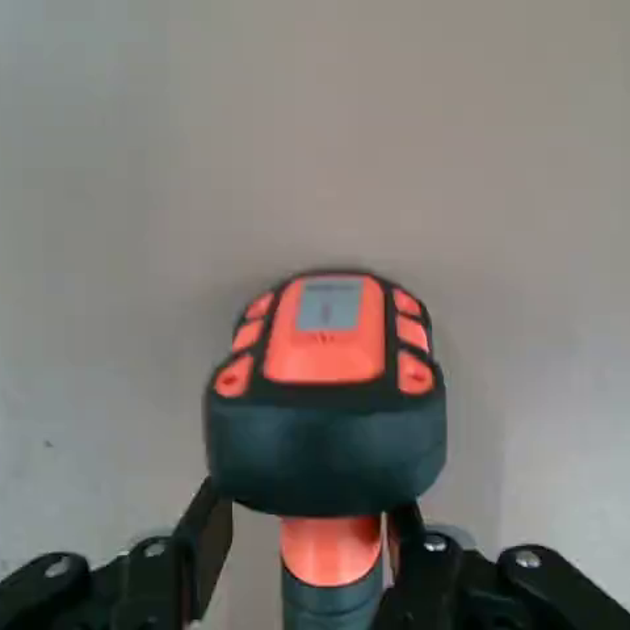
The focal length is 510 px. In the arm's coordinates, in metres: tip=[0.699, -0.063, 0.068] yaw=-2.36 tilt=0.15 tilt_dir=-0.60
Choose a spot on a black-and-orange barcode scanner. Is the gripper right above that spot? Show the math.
Black-and-orange barcode scanner: pixel (324, 410)
Going straight down, the gripper lands at: (311, 495)
Gap right in the image ≈ 0.007 m
Gap up in the image ≈ 0.031 m
Image right, in the arm's axes = (cos(yaw), sin(yaw)) = (cos(-2.36), sin(-2.36)) = (-0.710, -0.704)
Image up, in the arm's axes = (-sin(yaw), cos(yaw)) = (0.704, -0.710)
Move = gap right * image right + gap up * image up = 0.007 * (-0.710, -0.704) + 0.031 * (0.704, -0.710) = (0.017, -0.027) m
Goal = tip + move = (0.699, -0.063) + (0.017, -0.027) = (0.716, -0.090) m
Distance to move = sqrt(0.017^2 + (-0.027)^2) = 0.032 m
Lined up (within 0.02 m)? 0.032 >= 0.02, so no
